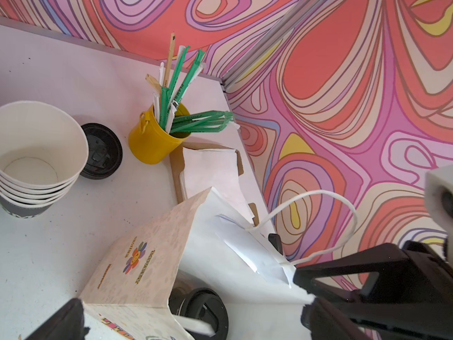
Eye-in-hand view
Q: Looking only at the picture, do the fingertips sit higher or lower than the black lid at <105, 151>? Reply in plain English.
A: The fingertips are lower in the picture.
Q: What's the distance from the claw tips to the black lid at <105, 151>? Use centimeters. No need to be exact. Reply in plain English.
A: Distance from the fingertips to the black lid at <105, 151>: 40 cm.
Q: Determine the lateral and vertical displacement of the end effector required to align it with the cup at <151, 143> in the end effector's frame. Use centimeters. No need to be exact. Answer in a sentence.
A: You'd move 9 cm left and 6 cm down.
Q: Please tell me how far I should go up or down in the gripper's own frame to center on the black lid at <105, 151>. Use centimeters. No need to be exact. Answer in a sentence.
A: It's 6 cm down.
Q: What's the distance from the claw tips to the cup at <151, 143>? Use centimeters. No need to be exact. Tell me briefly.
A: Distance from the fingertips to the cup at <151, 143>: 40 cm.
